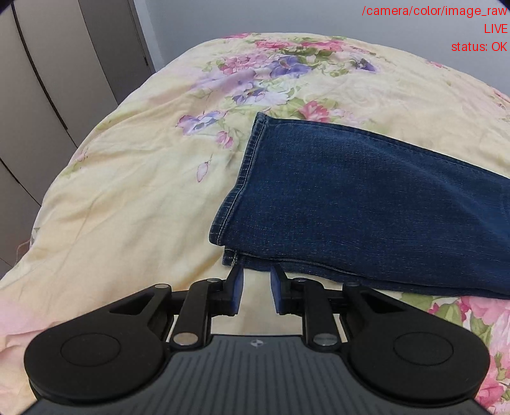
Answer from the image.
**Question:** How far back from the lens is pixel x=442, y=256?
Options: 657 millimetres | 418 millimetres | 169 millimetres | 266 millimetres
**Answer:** 169 millimetres

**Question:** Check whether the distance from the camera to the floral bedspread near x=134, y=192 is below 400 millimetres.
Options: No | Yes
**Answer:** Yes

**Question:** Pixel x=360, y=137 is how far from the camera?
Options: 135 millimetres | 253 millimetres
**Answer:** 253 millimetres

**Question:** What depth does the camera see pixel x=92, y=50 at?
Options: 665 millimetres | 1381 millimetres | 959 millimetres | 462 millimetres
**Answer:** 959 millimetres

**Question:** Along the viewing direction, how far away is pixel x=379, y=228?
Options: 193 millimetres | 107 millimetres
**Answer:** 193 millimetres

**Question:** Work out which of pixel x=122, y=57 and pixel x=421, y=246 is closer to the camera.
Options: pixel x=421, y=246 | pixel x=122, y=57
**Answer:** pixel x=421, y=246

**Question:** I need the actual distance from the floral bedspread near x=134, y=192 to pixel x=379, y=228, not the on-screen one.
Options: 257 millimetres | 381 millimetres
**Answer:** 257 millimetres

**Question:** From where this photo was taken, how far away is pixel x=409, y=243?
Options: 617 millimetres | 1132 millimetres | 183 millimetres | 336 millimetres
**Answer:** 183 millimetres

